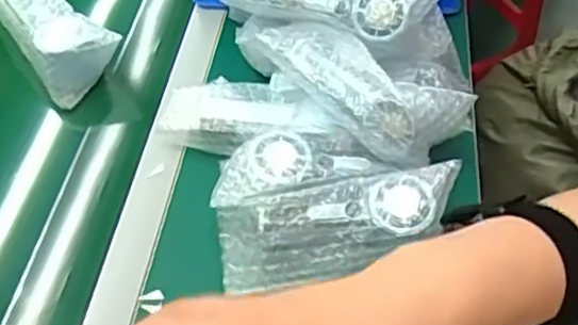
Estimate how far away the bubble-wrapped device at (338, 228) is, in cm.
57.9
